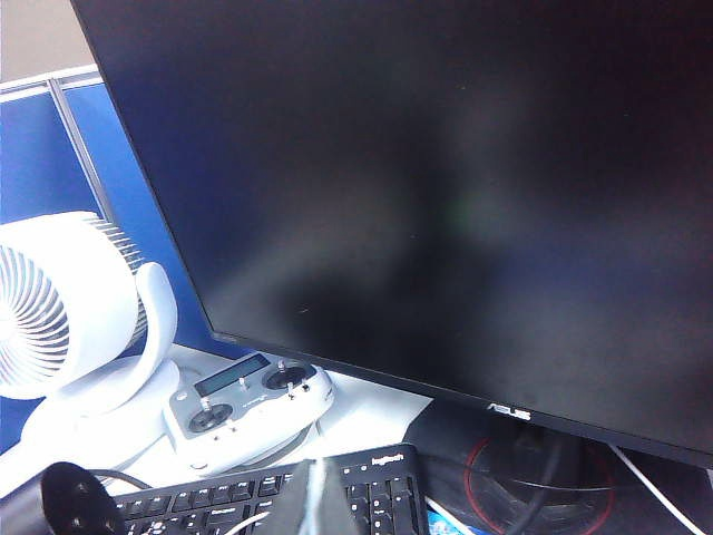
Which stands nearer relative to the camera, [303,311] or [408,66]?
[408,66]

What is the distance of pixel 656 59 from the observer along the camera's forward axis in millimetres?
201

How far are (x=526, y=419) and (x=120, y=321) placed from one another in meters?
0.471

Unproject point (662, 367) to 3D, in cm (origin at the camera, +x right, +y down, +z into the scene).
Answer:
(15.8, 5.4, 26.9)

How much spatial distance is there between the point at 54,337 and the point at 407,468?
0.405 meters

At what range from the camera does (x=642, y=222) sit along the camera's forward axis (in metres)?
0.236

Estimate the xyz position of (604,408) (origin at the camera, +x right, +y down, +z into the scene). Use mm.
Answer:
(143, 85, 302)

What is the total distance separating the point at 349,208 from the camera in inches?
12.95

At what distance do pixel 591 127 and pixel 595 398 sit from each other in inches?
6.44

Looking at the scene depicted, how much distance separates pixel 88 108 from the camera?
693 mm

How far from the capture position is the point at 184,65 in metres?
0.342

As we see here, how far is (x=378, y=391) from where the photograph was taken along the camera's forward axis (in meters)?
0.595

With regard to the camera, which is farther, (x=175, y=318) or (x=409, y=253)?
(x=175, y=318)

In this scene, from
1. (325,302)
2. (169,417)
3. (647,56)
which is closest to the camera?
(647,56)

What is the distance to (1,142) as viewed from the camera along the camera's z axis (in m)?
0.665

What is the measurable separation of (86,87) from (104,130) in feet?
0.190

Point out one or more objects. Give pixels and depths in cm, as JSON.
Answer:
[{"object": "white controller", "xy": [246, 408], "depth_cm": 53.5}, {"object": "keyboard", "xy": [381, 497], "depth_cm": 43.5}, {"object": "white fan", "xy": [67, 312], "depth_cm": 53.8}, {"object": "big dark monitor", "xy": [446, 190], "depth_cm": 28.3}]

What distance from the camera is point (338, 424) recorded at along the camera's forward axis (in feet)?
1.840
